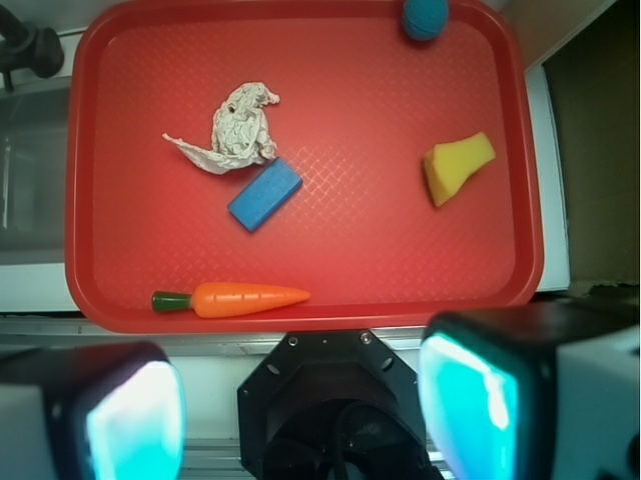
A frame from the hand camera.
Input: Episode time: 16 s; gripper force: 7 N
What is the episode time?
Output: 16 s
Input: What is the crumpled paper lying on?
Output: the tray
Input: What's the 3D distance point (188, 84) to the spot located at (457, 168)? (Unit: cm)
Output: roughly 25.0cm
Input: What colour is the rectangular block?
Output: blue
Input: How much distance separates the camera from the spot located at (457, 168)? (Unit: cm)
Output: Approximately 27.7cm.
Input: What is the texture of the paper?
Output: crumpled and wrinkled
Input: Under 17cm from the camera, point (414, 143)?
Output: No.
